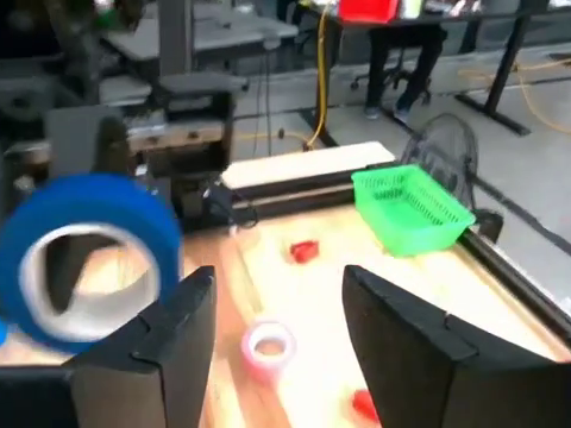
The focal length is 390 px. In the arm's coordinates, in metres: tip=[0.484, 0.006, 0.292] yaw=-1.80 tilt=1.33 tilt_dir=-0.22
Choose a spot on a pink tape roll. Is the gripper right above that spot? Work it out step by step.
Pink tape roll: pixel (267, 366)
Where the gripper would land: below the image
Offset right in the image ≈ -0.008 m
Offset up in the image ≈ 0.155 m
Image right, in the arm's axes = (cos(yaw), sin(yaw)) = (cos(-1.80), sin(-1.80)) = (-0.227, -0.974)
Image up, in the arm's axes = (-sin(yaw), cos(yaw)) = (0.974, -0.227)
Move = offset right × image right + offset up × image up = -0.008 × (-0.227, -0.974) + 0.155 × (0.974, -0.227) = (0.153, -0.027) m
New position = tip + move = (0.484, 0.006) + (0.153, -0.027) = (0.637, -0.021) m
Length of the move = √(0.153² + (-0.027)²) = 0.155 m
Lined up (within 0.02 m)? 0.155 ≥ 0.02, so no
